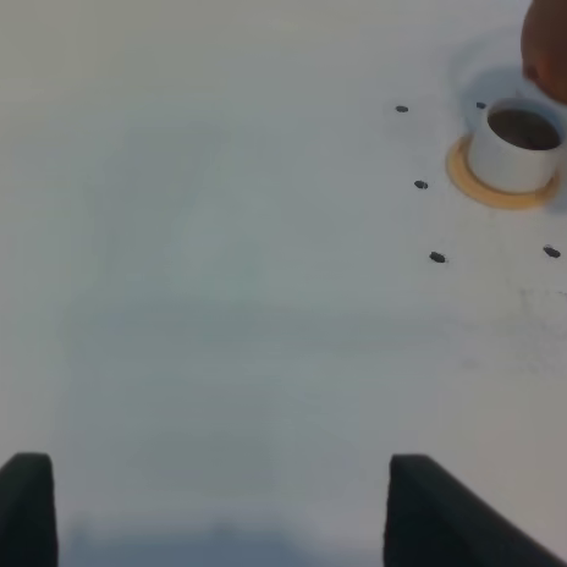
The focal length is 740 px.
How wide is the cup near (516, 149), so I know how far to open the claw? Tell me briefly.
roughly 48 millimeters

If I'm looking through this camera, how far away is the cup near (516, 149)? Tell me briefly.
Somewhere near 414 millimeters.

